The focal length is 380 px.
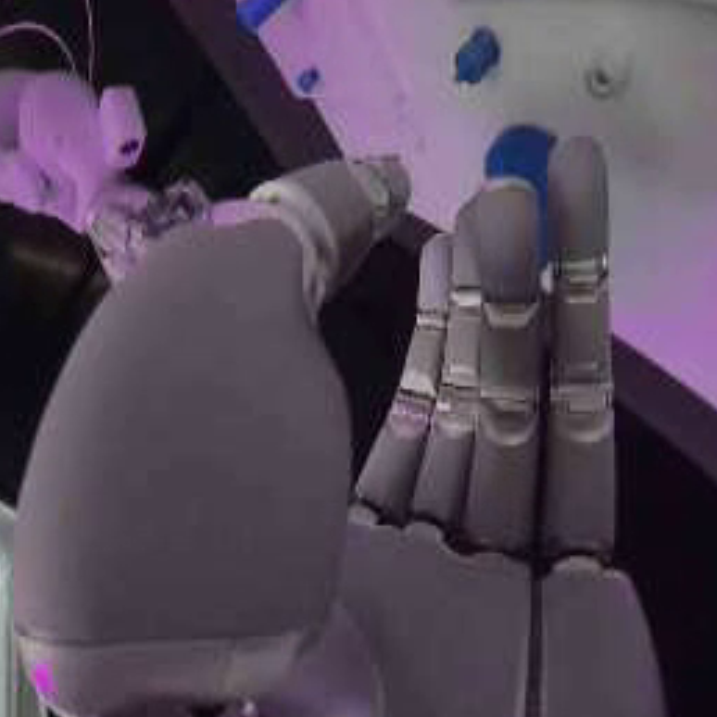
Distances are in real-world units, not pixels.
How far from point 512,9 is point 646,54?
0.174 feet

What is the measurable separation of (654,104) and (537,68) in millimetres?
50

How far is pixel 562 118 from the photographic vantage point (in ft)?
0.445

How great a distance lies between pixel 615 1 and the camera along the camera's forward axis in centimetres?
7.8

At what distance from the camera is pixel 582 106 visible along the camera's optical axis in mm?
122

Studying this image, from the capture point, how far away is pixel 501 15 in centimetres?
11.9

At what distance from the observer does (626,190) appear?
0.132m

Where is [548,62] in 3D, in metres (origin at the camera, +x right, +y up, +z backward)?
(0.076, 0.089, -0.119)

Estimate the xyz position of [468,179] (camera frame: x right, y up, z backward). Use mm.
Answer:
(74, 93, -234)

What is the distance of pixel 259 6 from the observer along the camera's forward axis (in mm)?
173

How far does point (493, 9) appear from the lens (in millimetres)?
120

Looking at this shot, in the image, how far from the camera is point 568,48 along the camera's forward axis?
107 millimetres

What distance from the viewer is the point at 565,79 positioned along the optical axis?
11.9 cm

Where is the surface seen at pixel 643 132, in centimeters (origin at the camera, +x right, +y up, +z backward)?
(10.3, 6.1, -10.4)

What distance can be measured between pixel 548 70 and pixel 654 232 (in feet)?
0.235
